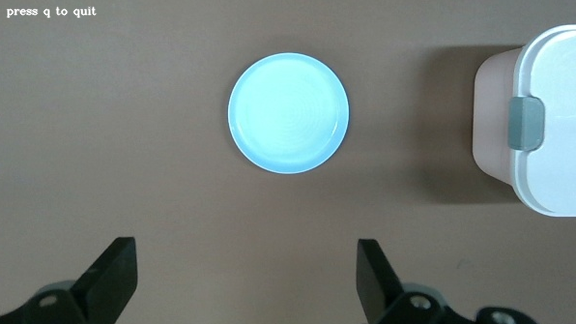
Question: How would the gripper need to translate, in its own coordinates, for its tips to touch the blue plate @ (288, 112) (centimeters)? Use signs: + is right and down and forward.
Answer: (3.9, -3.5, 43.0)

